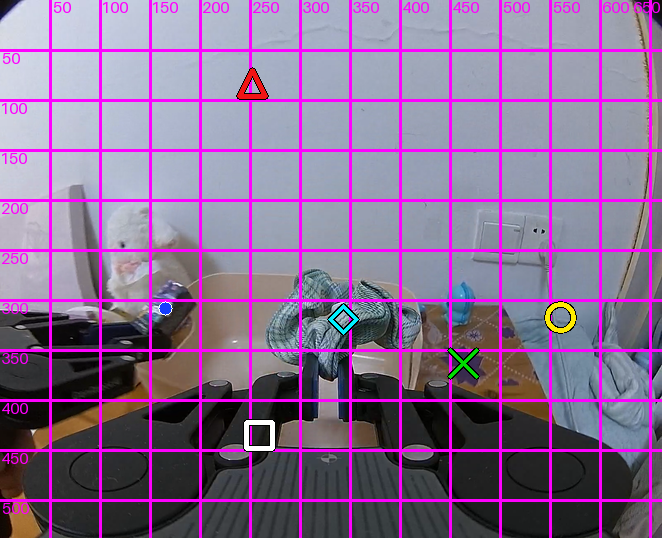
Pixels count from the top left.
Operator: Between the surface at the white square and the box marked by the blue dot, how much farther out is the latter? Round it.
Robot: 6 in
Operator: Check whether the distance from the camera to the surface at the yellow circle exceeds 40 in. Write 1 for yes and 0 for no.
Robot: 0
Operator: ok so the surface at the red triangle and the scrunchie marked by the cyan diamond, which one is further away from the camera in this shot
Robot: the surface at the red triangle
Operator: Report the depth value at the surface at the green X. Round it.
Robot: 16 in
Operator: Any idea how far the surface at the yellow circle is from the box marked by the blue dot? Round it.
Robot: 27 in
